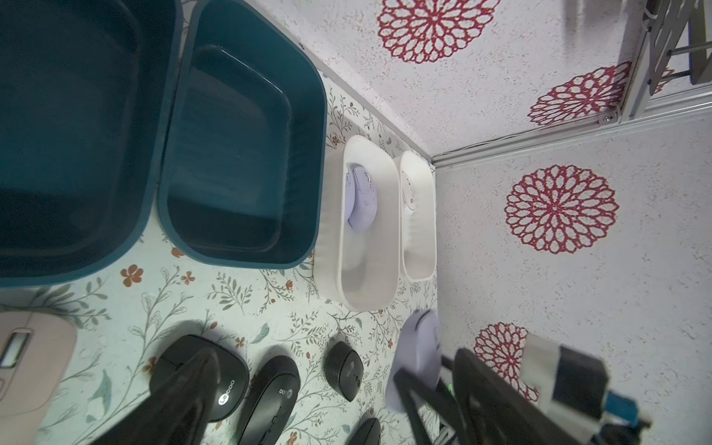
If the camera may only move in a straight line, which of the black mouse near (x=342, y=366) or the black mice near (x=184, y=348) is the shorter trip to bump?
The black mice
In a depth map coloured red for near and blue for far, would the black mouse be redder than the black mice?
No
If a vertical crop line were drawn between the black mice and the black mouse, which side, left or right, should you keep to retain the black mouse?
Right
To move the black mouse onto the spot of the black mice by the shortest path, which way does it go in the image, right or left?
Left
